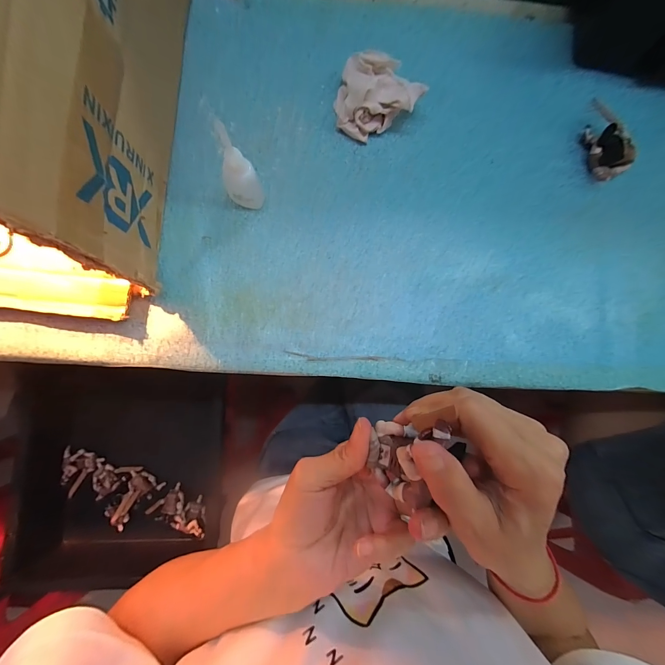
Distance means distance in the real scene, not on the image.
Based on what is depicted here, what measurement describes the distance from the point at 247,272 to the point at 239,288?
18mm

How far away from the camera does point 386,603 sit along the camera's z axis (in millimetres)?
210

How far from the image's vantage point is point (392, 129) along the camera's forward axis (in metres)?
0.31

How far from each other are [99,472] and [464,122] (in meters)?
0.77

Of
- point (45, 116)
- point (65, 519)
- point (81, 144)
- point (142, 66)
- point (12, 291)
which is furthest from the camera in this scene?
point (65, 519)

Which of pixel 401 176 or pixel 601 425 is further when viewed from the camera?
pixel 601 425

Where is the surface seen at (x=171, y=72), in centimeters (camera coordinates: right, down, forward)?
(-15.8, -25.4, 29.0)

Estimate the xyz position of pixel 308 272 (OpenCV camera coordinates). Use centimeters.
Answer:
(-2.4, -6.0, 29.7)

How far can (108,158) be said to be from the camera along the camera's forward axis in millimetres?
205

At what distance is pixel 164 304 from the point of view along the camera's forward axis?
28.3cm

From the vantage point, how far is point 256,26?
31.6 centimetres

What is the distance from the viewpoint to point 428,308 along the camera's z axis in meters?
0.30

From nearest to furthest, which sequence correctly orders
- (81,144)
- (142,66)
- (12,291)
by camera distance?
(81,144)
(142,66)
(12,291)

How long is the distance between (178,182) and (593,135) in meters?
0.43

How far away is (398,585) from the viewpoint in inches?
8.98

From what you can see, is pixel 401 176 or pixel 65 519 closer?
pixel 401 176

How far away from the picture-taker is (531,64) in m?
0.33

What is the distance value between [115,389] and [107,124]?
52.7cm

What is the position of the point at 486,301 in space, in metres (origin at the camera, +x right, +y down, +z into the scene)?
(0.158, -0.032, 0.304)

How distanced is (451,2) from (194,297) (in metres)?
0.43

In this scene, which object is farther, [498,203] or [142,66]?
[498,203]

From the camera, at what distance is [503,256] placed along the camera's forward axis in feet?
1.02

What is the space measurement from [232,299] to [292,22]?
1.010 feet
